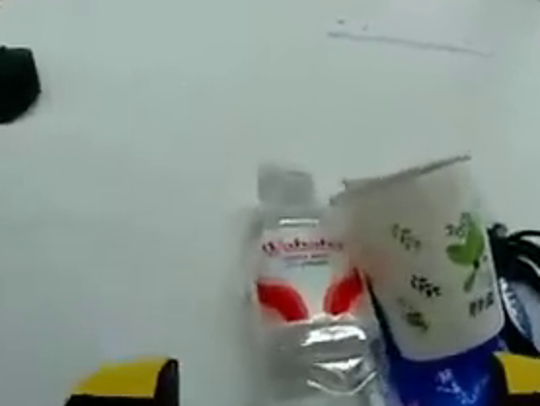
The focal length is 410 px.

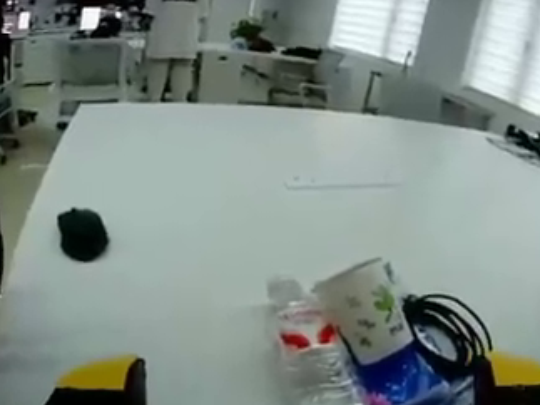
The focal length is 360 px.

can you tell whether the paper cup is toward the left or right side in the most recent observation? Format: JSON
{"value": "right"}
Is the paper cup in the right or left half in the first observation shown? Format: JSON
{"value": "right"}
